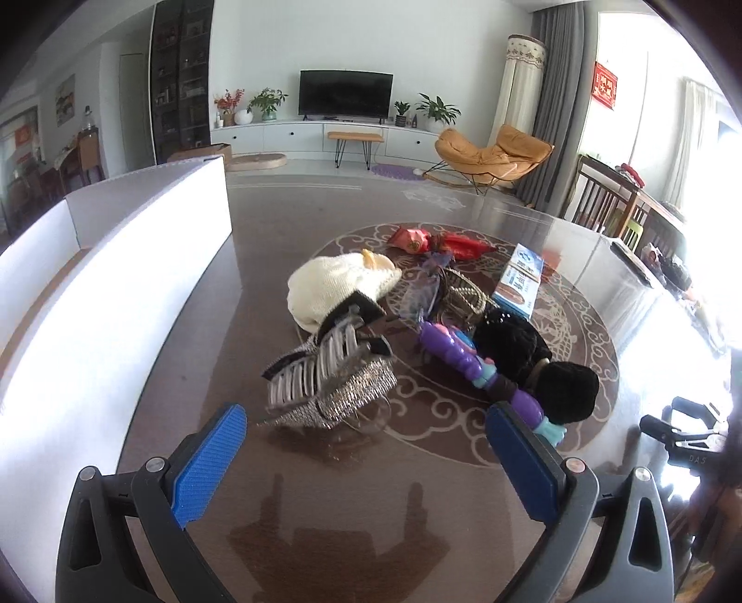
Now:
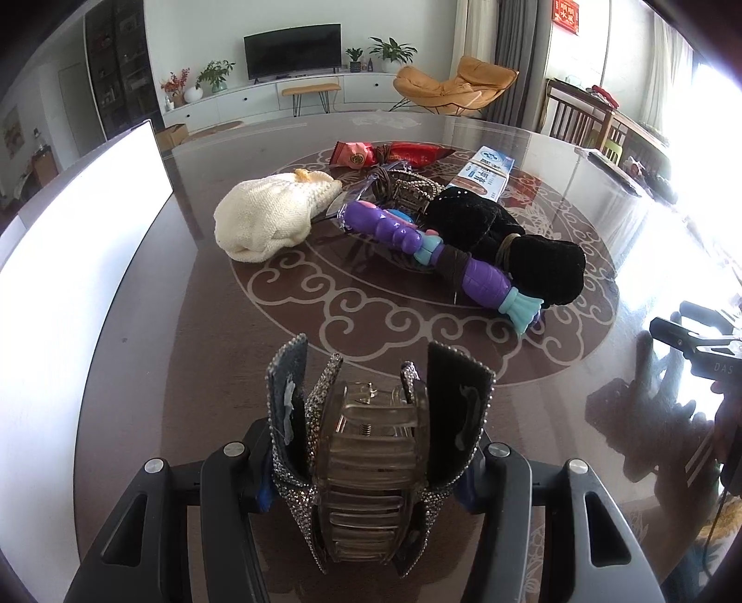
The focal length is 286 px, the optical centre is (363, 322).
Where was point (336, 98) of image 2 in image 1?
[378, 150]
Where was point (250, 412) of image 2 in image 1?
[315, 470]
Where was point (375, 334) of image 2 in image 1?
[422, 419]
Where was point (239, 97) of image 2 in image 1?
[286, 130]
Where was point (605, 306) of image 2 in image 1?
[604, 405]
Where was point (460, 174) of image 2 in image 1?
[502, 280]
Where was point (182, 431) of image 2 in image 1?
[247, 477]
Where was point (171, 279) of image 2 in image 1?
[235, 329]
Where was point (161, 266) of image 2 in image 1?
[223, 312]
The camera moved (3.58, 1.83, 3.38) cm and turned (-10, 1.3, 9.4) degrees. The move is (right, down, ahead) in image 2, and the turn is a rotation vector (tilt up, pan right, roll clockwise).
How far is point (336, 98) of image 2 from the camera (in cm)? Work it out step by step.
Same point in image 1: (378, 150)
Lens distortion: too large to triangulate
Estimated depth ~ 202.8 cm
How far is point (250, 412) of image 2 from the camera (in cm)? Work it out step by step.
Same point in image 1: (315, 470)
Lens distortion: too large to triangulate
Estimated depth ~ 12.5 cm
